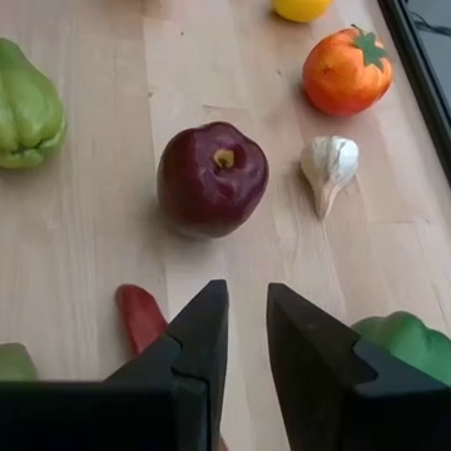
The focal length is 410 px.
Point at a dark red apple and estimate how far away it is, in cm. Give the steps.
Location: (214, 167)
Opposite edges: (175, 225), (242, 134)
Size in pixels = √((242 − 175)² + (225 − 134)²) = 113 px
Physical size ≈ 7.1 cm
Depth = focal length × physical size / size in pixels = 410 × 7.1 / 113 = 25.8 cm
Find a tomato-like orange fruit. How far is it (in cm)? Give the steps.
Location: (348, 67)
Opposite edges: (306, 93), (385, 53)
Size in pixels = √((385 − 306)² + (93 − 53)²) = 89 px
Physical size ≈ 7.8 cm
Depth = focal length × physical size / size in pixels = 410 × 7.8 / 89 = 35.9 cm
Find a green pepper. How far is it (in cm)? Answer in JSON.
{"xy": [399, 331], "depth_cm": 25.3}
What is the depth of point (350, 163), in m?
0.33
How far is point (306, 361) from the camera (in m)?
0.07
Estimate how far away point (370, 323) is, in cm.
27.4
